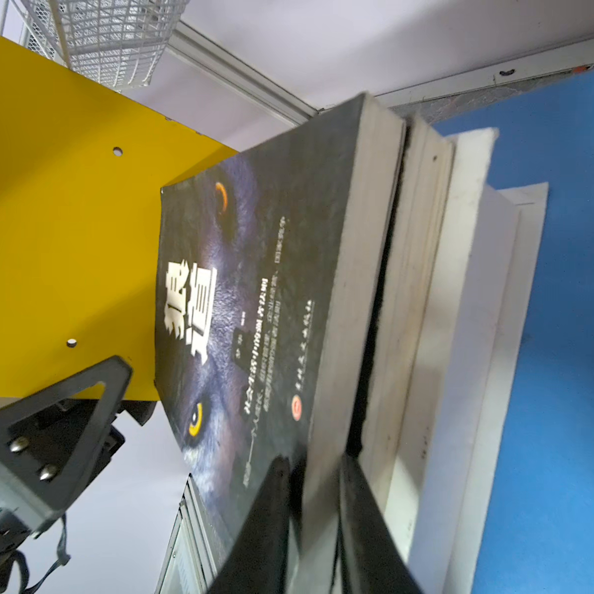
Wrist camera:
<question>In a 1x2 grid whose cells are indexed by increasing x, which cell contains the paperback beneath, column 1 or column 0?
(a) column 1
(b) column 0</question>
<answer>(a)</answer>
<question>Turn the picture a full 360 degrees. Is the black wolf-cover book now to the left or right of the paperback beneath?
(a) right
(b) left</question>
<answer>(b)</answer>
